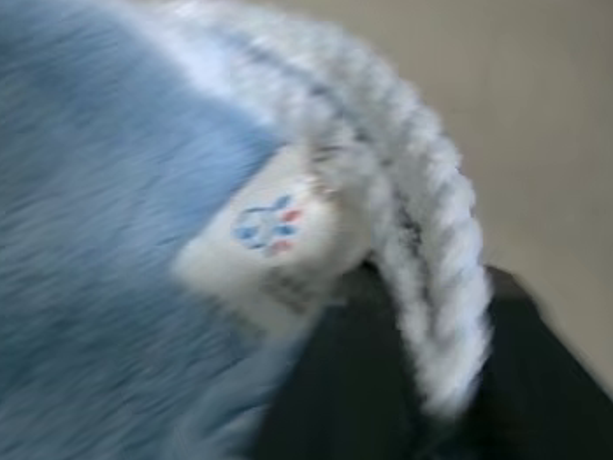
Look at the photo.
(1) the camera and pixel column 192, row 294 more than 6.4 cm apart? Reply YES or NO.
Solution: YES
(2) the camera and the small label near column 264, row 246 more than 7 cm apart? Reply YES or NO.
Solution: YES
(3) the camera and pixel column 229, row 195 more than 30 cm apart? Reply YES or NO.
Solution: NO
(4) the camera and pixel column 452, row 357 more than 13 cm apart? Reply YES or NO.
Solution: NO
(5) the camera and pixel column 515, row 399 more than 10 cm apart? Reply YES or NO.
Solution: NO
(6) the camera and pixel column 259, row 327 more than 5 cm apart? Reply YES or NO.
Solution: YES
